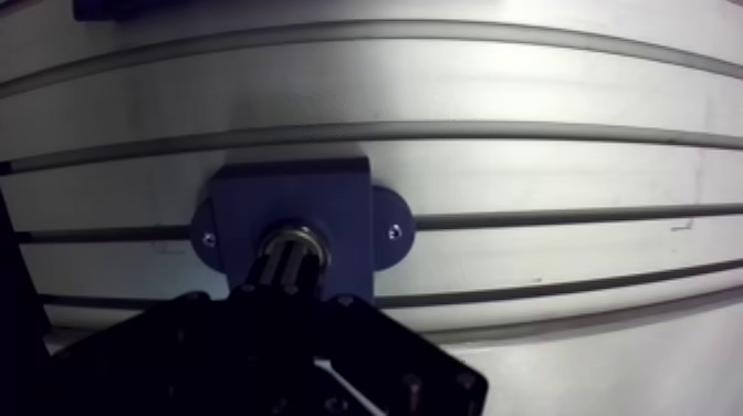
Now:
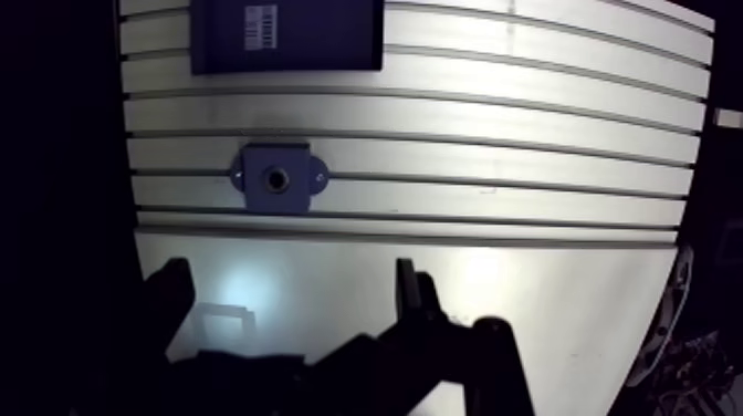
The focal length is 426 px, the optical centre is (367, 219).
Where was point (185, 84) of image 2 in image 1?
[81, 50]
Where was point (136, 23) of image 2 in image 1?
out of view
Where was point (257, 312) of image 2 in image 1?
out of view
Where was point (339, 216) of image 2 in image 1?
[431, 301]
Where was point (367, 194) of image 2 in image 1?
[490, 255]
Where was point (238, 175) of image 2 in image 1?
[208, 237]
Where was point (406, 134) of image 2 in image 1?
[565, 126]
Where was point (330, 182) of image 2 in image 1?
[416, 238]
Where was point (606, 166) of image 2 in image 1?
out of view
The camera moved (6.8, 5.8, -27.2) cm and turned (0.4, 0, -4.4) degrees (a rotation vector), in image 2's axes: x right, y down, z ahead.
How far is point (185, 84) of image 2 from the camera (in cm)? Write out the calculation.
Same point in image 1: (81, 50)
Lens distortion: too large to triangulate
Estimated depth ≈ 45.2 cm
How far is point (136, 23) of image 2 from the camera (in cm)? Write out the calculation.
Same point in image 1: out of view, so can't triangulate
Estimated depth ≈ 41.9 cm
